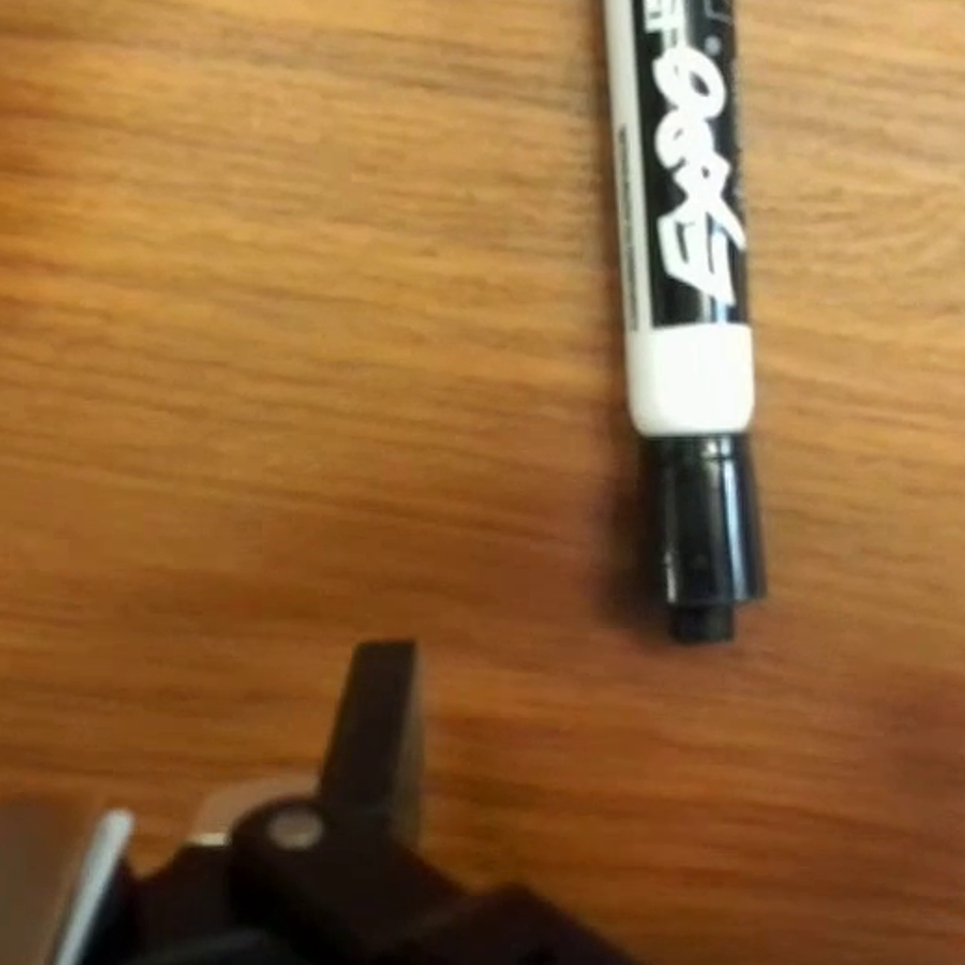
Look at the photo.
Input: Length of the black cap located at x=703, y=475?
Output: 2.9 cm.
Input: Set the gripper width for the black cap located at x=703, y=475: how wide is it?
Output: 1.5 cm.
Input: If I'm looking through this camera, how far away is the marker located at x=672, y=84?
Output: 18.6 cm.
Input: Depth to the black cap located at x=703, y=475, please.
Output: 19.0 cm.
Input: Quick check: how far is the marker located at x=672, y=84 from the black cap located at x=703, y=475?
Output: 5.3 cm.
